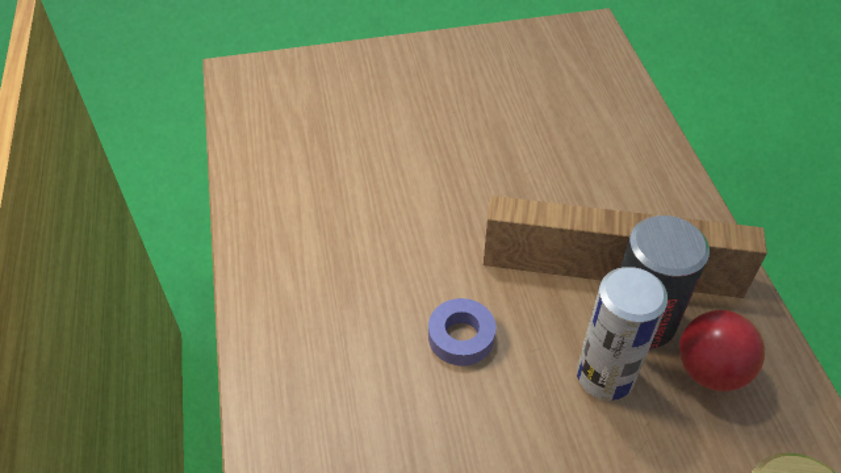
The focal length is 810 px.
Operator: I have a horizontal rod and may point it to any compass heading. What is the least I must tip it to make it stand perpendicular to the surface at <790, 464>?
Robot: 90 deg
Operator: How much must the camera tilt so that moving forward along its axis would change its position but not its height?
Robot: 50 deg
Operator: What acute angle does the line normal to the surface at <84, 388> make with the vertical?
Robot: 90 deg
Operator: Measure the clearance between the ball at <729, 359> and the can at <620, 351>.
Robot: 3.6 centimetres
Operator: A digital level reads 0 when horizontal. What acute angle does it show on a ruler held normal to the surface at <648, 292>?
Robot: 90 deg
